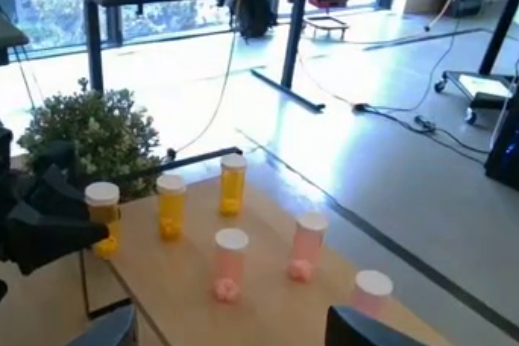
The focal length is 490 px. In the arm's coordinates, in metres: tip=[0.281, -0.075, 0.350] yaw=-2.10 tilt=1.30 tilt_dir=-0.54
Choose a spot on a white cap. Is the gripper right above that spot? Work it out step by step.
White cap: pixel (100, 190)
Going straight down, the gripper lands: below the picture
Error right in the picture: about -0.090 m
Error up in the picture: about 0.306 m
Picture right, in the arm's axes = (cos(yaw), sin(yaw)) = (cos(-2.10), sin(-2.10)) = (-0.505, -0.863)
Picture up, in the arm's axes = (-sin(yaw), cos(yaw)) = (0.863, -0.505)
Move = error right * picture right + error up * picture up = -0.090 * (-0.505, -0.863) + 0.306 * (0.863, -0.505) = (0.310, -0.077) m
Target = tip + move = (0.281, -0.075) + (0.310, -0.077) = (0.591, -0.152) m
Distance to move = sqrt(0.310^2 + (-0.077)^2) = 0.319 m
Lined up (within 0.02 m)? 0.319 >= 0.02, so no
